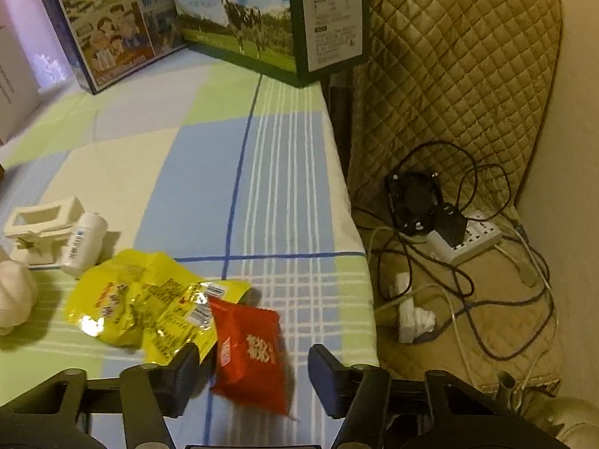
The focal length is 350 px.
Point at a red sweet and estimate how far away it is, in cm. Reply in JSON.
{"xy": [249, 373], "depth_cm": 15.9}
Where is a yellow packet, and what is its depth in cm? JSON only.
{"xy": [142, 300], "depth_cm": 20.3}
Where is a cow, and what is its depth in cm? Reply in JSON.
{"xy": [236, 13], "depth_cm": 33.6}
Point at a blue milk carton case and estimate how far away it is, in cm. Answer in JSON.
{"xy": [108, 3], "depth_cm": 36.1}
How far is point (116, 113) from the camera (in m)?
0.396
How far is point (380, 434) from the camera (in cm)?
6.3
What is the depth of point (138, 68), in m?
0.471
